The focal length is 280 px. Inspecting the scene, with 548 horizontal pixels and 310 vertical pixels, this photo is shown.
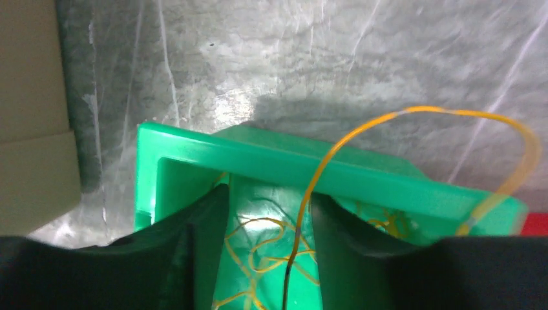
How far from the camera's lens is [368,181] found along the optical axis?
0.098m

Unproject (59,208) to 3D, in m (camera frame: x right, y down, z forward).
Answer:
(-0.136, 0.034, 0.172)

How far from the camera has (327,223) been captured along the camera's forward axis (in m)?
0.094

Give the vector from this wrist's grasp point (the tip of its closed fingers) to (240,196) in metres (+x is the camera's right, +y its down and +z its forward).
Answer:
(-0.018, 0.007, 0.021)

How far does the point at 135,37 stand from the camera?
0.168 metres

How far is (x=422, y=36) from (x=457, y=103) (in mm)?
39

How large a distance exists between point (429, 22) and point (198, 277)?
0.156 metres

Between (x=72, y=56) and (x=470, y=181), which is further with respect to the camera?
(x=72, y=56)

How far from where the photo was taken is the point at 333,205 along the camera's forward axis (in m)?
0.106

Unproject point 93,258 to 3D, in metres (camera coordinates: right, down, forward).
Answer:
(-0.028, 0.016, 0.042)

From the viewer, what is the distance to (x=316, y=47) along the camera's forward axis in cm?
15.2

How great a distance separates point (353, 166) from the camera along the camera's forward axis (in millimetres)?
99

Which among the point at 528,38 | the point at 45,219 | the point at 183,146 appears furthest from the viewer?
the point at 45,219

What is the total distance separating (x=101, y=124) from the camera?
0.185 metres

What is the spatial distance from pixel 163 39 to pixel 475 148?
0.612 feet

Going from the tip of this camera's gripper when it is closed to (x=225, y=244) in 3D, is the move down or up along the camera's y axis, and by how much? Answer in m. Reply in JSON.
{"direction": "down", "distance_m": 0.040}

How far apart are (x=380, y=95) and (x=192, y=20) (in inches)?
4.49

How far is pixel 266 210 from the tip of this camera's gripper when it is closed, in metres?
0.027

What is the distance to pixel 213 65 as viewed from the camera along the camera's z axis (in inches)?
6.45

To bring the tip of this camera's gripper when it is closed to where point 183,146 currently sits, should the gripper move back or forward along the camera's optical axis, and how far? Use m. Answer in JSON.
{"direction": "back", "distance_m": 0.053}

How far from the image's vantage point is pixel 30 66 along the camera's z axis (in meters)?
0.145

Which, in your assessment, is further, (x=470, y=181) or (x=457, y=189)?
(x=470, y=181)

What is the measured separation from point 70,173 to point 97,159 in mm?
19

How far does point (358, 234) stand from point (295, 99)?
0.098 meters

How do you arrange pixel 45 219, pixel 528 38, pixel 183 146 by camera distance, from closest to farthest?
pixel 183 146 → pixel 528 38 → pixel 45 219

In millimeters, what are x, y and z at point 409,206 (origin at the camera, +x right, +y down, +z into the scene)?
(46, 19, 98)

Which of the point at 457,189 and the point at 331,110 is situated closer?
the point at 457,189
